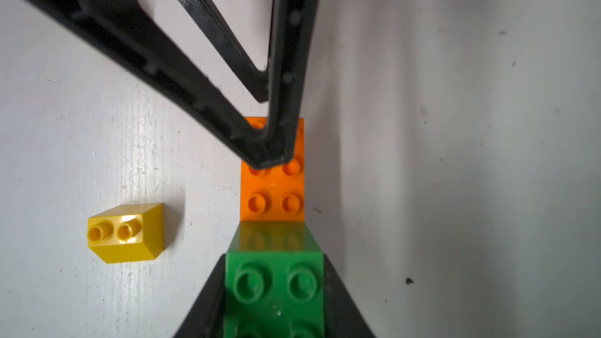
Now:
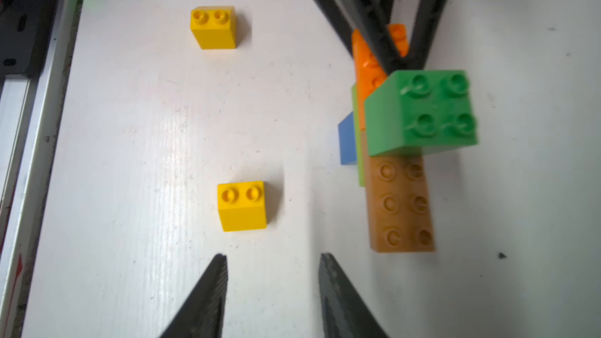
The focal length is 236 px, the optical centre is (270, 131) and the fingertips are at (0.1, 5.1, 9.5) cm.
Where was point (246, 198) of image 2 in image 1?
[118, 236]
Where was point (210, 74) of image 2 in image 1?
[101, 74]
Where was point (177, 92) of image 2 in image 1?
[60, 95]
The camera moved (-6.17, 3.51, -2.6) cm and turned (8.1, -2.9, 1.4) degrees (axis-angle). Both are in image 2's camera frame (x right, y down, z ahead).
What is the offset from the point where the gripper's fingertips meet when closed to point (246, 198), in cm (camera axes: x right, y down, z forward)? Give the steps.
Same point in image 1: (118, 236)
Lens distortion: small
With the camera's turn undone = (118, 236) rotated by (-8.1, 2.9, -1.4) degrees = (127, 279)
Parallax in x = 127 - 246 = -119 px
Pixels from centre = 127 - 270 = -143 px
Depth = (focal length · move right - pixels from centre · move ahead) / parallax = (236 · (-6.17) - (-143) · (-2.6)) / (-119) = (-1456.12 - 371.8) / (-119) = -1827.92 / (-119) = 15.4 cm
Right of the camera ≈ -1.6 cm
Down from the camera ≈ 4.1 cm
From the fingertips = (right, down, depth) - fingertips = (-1.6, 4.1, 15.4) - (0.1, 5.1, 9.5) = (-1.7, -1.0, 5.9) cm
Between the fingers? no
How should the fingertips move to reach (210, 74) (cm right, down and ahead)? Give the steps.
Same point in image 1: (101, 74)
Lens distortion: small
With the camera's turn undone = (101, 74) rotated by (-8.1, 2.9, -1.4) degrees = (121, 113)
Parallax in x = 121 - 210 = -89 px
Pixels from centre = 121 - 270 = -149 px
Depth = (focal length · move right - pixels from centre · move ahead) / parallax = (236 · (-6.17) - (-149) · (-2.6)) / (-89) = (-1456.12 - 387.4) / (-89) = -1843.52 / (-89) = 20.7 cm
Right of the camera ≈ -5.3 cm
Down from the camera ≈ -4.7 cm
From the fingertips = (right, down, depth) - fingertips = (-5.3, -4.7, 20.7) - (0.1, 5.1, 9.5) = (-5.4, -9.8, 11.2) cm
Between the fingers? no
